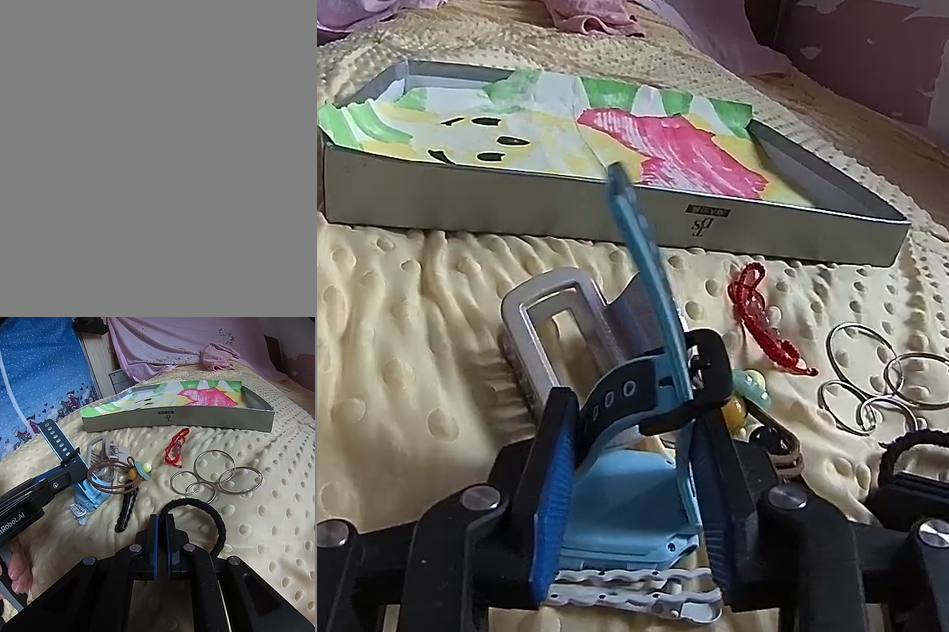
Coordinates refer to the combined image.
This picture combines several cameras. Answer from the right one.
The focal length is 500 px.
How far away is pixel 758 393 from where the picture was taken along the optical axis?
0.587 feet

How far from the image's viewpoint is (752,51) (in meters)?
1.450

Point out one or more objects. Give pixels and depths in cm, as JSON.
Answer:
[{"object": "blue watch", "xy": [633, 491], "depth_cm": 14.2}]

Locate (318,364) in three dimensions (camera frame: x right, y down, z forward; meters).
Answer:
(-0.096, 0.017, 0.133)

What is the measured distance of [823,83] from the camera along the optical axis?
60.67 inches

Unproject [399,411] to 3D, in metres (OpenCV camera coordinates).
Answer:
(-0.068, 0.029, 0.135)

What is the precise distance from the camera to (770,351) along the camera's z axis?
207 mm

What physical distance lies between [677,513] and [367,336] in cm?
11.2

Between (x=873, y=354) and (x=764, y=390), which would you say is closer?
(x=764, y=390)

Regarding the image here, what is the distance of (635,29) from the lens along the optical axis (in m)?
1.038

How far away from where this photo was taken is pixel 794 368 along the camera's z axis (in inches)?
8.09

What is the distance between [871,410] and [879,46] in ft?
5.020

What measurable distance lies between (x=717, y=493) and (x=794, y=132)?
2.056ft

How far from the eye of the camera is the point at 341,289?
0.160 metres

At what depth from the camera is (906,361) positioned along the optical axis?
225mm

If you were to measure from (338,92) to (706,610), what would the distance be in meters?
0.400

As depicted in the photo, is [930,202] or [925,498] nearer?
[925,498]

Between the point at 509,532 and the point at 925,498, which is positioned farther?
the point at 925,498
